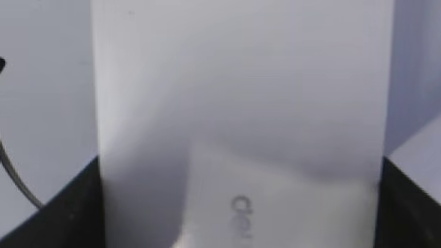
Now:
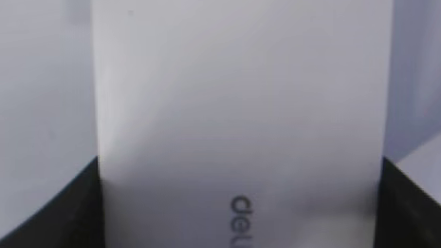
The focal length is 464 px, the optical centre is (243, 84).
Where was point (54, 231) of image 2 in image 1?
on the gripper
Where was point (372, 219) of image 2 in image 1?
on the gripper
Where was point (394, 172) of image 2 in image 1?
on the gripper
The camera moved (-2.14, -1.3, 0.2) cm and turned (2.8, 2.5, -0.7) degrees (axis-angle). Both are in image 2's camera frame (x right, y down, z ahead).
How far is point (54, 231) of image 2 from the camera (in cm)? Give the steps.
Match in image 1: it moves with the camera, so can't triangulate
Depth ≈ 8.2 cm
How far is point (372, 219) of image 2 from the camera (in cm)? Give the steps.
Match in image 1: it moves with the camera, so can't triangulate
Depth ≈ 10.2 cm
